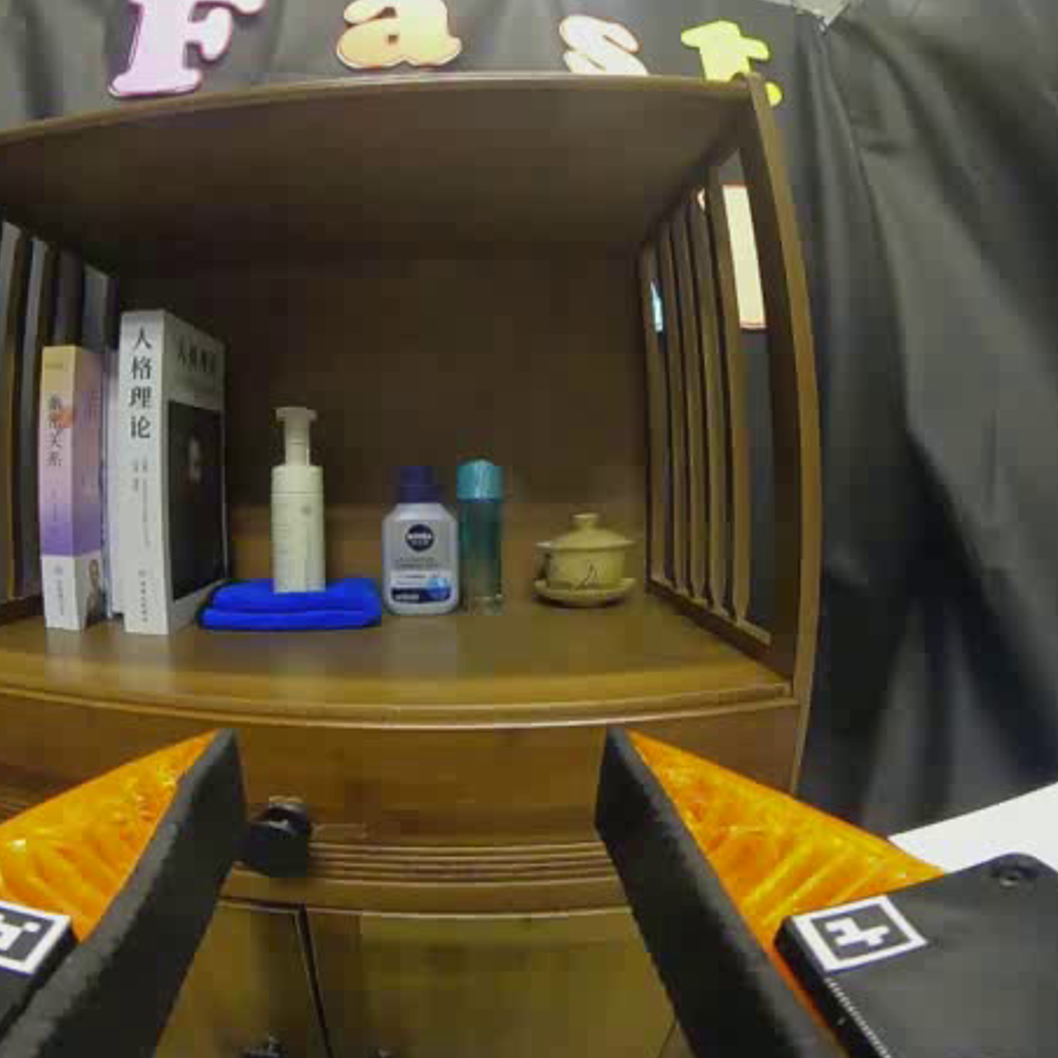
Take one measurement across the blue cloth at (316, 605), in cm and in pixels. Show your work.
True size ≈ 13.5 cm
Endpoints: (207, 605), (380, 605)
Apparent size = 380 - 207 = 173 px
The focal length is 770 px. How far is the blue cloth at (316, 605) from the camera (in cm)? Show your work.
Depth = focal length × true size / apparent size = 770 × 13.5 / 173 = 60.1 cm
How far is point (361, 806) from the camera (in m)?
0.360
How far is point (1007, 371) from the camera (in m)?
0.930
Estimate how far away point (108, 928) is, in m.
0.070
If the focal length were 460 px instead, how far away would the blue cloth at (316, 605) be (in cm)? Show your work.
Depth = focal length × true size / apparent size = 460 × 13.5 / 173 = 35.9 cm
